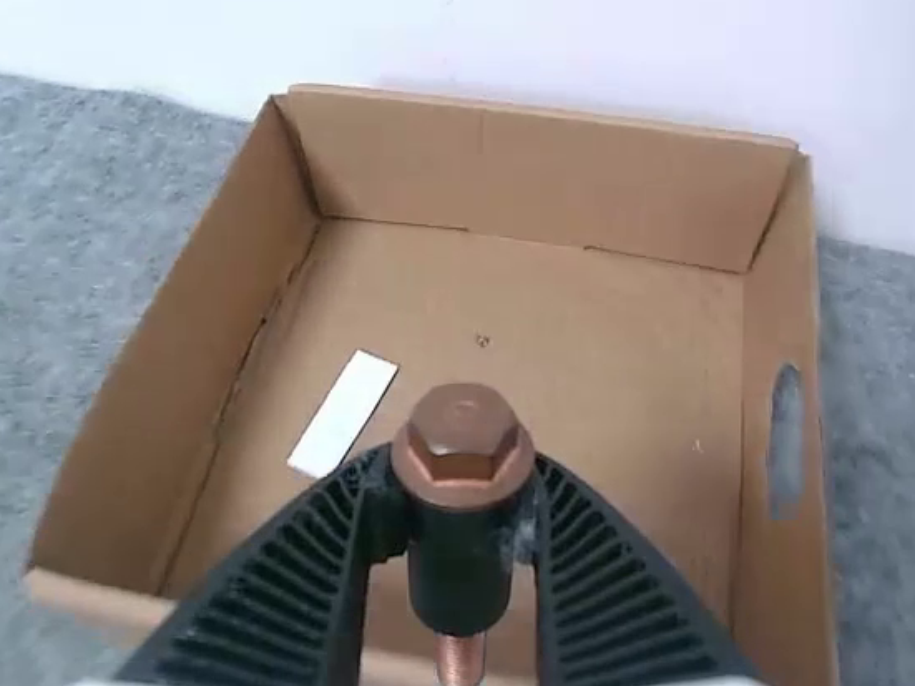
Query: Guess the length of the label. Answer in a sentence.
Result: The object referred to as the label is roughly 5.3 centimeters long.
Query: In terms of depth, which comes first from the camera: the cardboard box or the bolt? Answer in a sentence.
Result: The cardboard box and the bolt differ in depth, and the closer of them is the bolt.
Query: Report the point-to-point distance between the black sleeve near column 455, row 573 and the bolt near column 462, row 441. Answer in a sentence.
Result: The Euclidean distance from the black sleeve to the bolt measures 2.5 centimeters.
